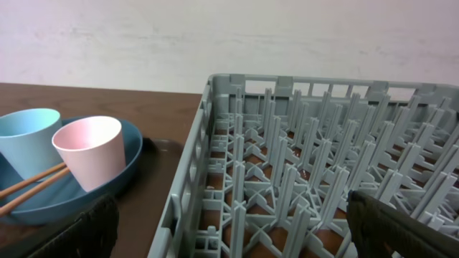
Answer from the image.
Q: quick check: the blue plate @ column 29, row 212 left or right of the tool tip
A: Left
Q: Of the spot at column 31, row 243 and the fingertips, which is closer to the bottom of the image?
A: The spot at column 31, row 243
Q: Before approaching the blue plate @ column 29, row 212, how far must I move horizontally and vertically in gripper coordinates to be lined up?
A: Left by 20.0 cm; down by 10.3 cm
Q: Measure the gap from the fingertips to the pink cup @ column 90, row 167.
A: 23.7 cm
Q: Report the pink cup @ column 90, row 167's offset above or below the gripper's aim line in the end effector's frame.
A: Down by 8.2 cm
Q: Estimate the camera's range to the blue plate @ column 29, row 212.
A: 23.2 cm
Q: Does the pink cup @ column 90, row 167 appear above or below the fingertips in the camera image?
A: Above
